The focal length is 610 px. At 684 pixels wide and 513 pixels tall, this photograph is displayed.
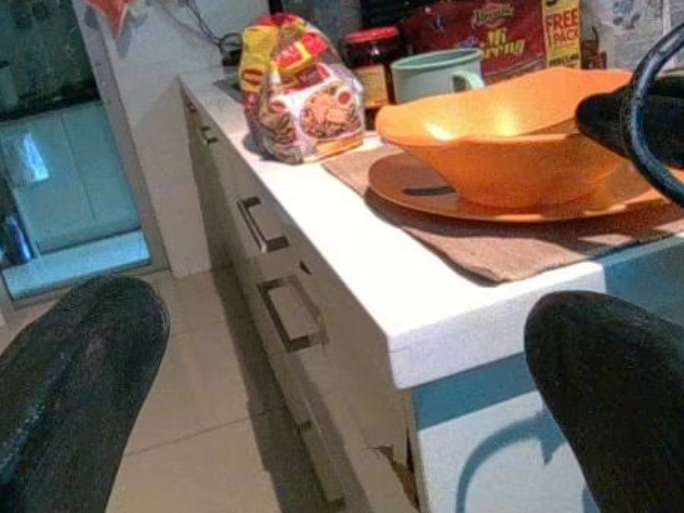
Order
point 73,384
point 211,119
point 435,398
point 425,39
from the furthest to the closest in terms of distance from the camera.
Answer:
point 211,119 > point 425,39 > point 435,398 > point 73,384

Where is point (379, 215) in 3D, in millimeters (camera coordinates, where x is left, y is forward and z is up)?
(-26, 435, 29)

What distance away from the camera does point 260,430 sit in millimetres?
1313

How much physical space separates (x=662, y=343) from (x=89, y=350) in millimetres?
70

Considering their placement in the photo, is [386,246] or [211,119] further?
[211,119]

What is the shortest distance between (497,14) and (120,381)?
63.7 centimetres

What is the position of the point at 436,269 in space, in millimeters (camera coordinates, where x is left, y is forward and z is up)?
(-53, 340, -7)

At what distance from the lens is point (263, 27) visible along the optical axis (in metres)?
0.63

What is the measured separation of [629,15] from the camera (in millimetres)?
648

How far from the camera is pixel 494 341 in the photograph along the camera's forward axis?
30.4 centimetres

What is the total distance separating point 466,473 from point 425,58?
1.279ft

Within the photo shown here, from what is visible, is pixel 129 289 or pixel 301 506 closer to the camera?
pixel 129 289

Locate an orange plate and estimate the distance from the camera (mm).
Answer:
(428,197), 411 mm

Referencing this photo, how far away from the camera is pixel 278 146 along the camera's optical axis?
60.7 cm

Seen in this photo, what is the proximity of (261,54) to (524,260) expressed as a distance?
39.6 centimetres

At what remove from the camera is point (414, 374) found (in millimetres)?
298

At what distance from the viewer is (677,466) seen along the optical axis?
69 mm

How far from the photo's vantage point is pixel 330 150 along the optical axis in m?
0.60
